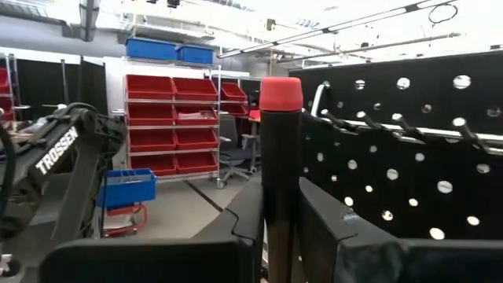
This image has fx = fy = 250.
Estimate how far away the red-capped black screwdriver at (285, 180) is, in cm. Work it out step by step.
True size ≈ 1.3 cm
Edge pixels: (262, 180), (299, 180)
Size in pixels = 299 - 262 = 37 px
Depth = focal length × true size / size in pixels = 250 × 1.3 / 37 = 8.8 cm
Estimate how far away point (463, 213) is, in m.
0.122
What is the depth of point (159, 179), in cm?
321.8
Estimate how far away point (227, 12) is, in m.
4.123
